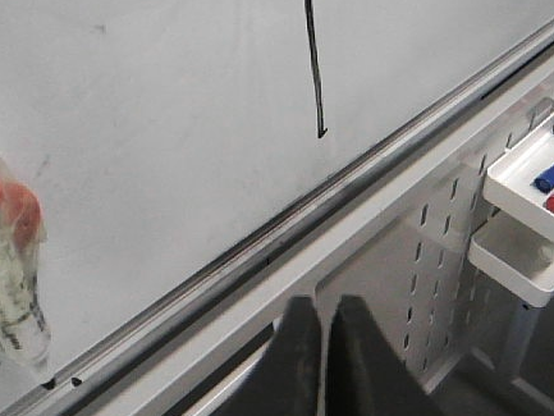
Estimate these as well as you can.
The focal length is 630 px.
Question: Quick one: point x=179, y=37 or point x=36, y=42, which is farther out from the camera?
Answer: Point x=179, y=37

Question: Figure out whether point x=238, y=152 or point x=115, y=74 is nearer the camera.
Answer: Point x=115, y=74

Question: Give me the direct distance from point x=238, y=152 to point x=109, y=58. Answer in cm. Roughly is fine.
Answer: 8 centimetres

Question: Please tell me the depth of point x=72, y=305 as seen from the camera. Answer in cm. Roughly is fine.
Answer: 25 centimetres

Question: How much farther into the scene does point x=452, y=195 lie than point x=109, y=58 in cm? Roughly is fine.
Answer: 29 centimetres

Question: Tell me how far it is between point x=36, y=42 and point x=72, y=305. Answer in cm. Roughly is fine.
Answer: 11 centimetres

